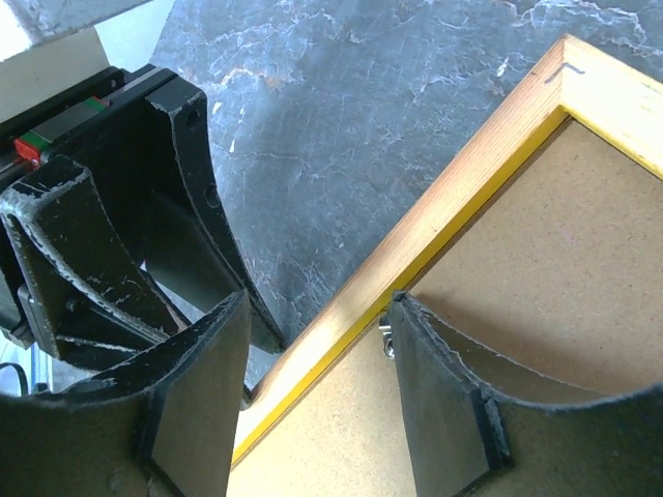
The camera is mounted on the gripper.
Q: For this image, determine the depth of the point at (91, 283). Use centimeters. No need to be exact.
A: 13 centimeters
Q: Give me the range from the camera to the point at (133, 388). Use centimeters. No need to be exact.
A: 7 centimeters
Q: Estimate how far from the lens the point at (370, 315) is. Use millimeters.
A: 160 millimeters
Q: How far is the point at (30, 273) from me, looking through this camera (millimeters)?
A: 131 millimeters
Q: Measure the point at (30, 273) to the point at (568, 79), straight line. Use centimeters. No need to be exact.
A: 16 centimeters
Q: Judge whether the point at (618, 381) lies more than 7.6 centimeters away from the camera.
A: yes
